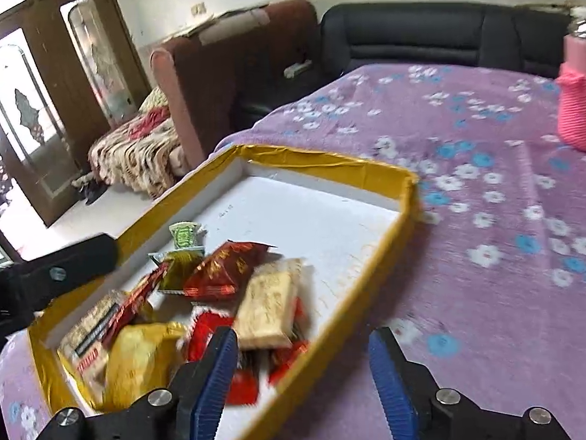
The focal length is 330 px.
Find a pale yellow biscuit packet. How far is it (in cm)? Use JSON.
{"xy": [268, 303], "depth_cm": 21.2}
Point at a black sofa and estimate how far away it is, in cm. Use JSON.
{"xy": [426, 37], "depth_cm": 114.0}
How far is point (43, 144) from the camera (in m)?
2.151
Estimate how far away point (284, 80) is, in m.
1.422
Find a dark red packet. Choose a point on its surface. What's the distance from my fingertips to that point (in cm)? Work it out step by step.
Where the fingertips would meet: pixel (303, 339), depth ~ 12.9 cm
Dark red packet: pixel (225, 274), depth ~ 22.8 cm
Ahead = object depth - fingertip depth = 22.8 - 12.9 = 9.9 cm
Right of the fingertips ~ -5.4 cm
Down from the fingertips ~ -1.8 cm
Distance = sqrt(ahead**2 + right**2 + down**2) = sqrt(9.9**2 + (-5.4)**2 + (-1.8)**2) = 11.4 cm
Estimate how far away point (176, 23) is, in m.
2.160
